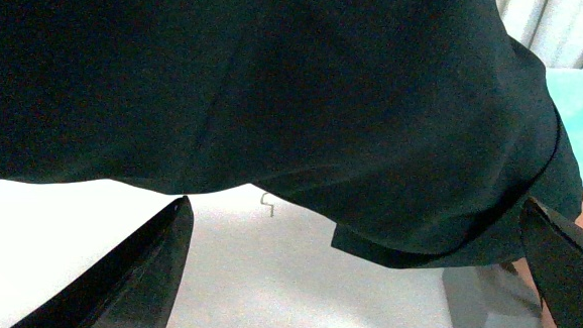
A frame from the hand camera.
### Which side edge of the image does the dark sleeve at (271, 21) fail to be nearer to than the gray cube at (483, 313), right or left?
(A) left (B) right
(B)

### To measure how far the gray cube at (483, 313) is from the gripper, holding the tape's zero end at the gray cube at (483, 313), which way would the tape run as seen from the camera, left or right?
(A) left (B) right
(A)

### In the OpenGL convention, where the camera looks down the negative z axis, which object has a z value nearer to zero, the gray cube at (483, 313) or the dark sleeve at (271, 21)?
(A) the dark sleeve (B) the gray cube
(A)

